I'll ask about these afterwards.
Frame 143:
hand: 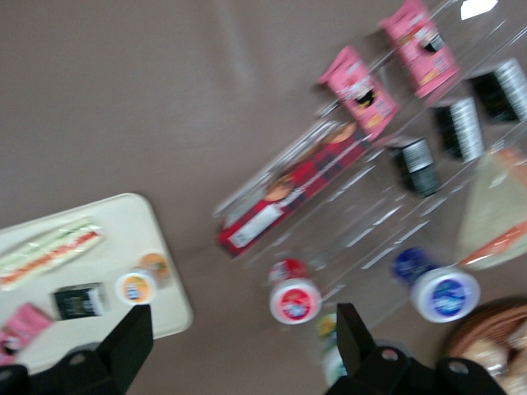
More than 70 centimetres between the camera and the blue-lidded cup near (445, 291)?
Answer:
No.
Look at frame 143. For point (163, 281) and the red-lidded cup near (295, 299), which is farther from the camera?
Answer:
Point (163, 281).
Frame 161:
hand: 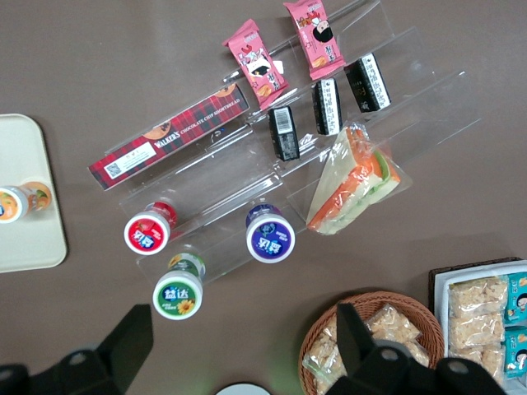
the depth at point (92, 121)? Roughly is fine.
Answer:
53 centimetres.
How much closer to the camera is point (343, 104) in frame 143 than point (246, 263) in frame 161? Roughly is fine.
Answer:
10 centimetres.
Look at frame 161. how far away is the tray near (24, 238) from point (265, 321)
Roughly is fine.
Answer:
46 centimetres.
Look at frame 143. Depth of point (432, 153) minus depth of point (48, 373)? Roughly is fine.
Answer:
42 centimetres.
